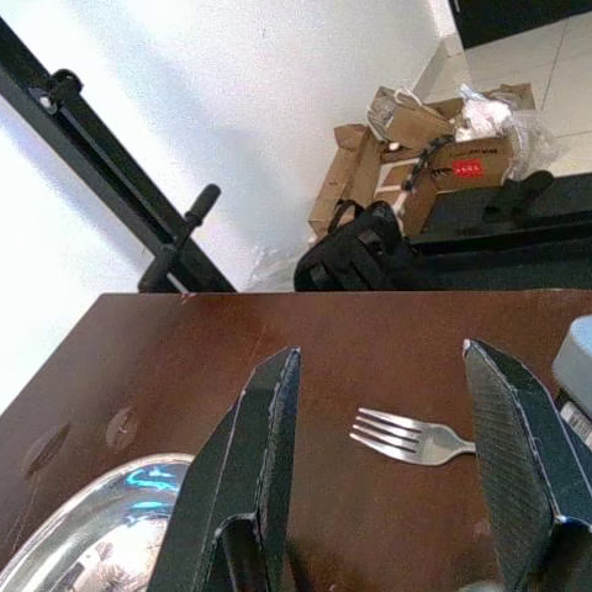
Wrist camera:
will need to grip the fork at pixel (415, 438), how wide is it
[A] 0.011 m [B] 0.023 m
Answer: [B]
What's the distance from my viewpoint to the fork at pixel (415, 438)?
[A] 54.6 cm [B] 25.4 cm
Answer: [B]
